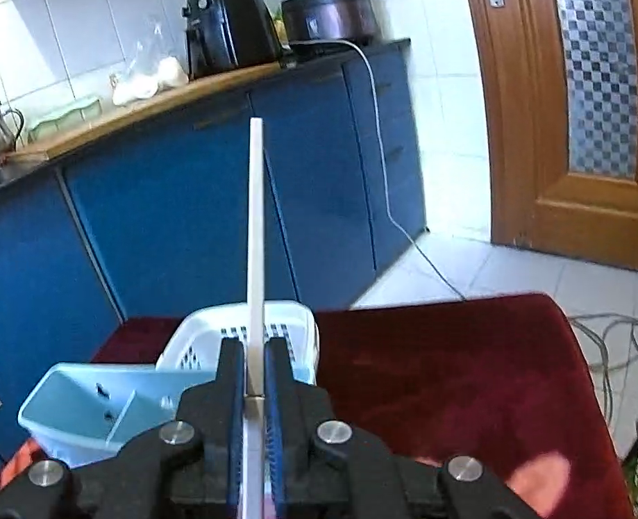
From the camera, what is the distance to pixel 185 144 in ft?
2.641

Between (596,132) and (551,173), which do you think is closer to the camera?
(596,132)

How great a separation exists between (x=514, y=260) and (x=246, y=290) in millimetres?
1007

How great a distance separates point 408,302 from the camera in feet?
4.591

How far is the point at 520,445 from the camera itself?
29.5 cm

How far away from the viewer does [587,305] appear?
3.837 feet

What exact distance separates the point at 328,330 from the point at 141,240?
1.570 ft

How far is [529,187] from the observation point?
4.437 feet

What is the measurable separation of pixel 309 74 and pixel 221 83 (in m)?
0.300

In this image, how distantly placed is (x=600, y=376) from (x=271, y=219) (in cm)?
97.9

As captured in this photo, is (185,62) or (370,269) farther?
(370,269)

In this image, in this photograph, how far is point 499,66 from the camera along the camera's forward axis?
1195 millimetres

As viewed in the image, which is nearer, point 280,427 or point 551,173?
point 280,427

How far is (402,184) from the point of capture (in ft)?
4.973

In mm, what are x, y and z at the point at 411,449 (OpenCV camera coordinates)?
(79, 154, 318)

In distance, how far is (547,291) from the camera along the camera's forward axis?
128.1 centimetres

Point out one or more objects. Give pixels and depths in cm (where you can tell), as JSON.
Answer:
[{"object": "white chopstick", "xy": [256, 247]}, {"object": "light blue bin", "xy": [81, 407], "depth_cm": 26.7}, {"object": "red-covered desk", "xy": [457, 372], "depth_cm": 38.0}, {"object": "white basket", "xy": [206, 336], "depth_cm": 39.2}]

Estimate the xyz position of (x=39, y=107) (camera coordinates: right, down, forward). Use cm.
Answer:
(-76.8, -42.9, 94.8)
